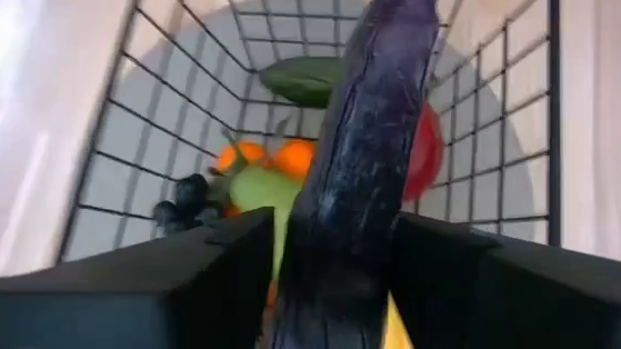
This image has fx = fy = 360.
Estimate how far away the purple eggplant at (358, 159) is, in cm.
9.2
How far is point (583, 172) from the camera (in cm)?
27.2
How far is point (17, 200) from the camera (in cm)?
34.7
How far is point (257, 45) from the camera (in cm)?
34.1
